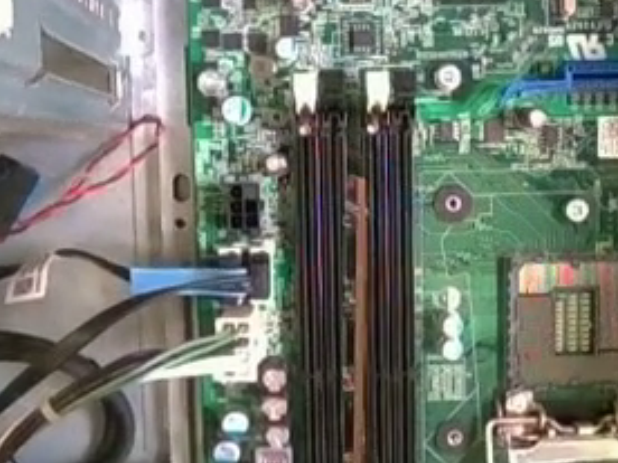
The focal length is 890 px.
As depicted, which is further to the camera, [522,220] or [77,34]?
[522,220]

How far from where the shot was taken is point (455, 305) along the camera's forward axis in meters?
0.280

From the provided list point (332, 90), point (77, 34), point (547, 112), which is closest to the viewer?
point (77, 34)

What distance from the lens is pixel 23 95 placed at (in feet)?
0.546

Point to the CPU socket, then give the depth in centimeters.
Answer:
[576, 345], 28.2 centimeters

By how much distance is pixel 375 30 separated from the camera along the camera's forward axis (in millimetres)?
270

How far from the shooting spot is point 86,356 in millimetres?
274

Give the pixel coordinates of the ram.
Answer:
(361, 345)

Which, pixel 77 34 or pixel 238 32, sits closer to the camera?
pixel 77 34

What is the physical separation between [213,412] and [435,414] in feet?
0.231

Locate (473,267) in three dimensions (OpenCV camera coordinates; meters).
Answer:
(0.051, 0.011, 0.279)

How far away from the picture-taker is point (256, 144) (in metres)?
0.273

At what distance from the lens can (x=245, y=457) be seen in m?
0.280

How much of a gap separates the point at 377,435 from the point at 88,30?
5.87 inches

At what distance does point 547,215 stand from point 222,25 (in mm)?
116

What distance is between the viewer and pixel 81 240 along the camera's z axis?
286 millimetres

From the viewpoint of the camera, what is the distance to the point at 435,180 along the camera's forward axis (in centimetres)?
27.6

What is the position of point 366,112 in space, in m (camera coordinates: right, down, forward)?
(0.017, -0.035, 0.264)
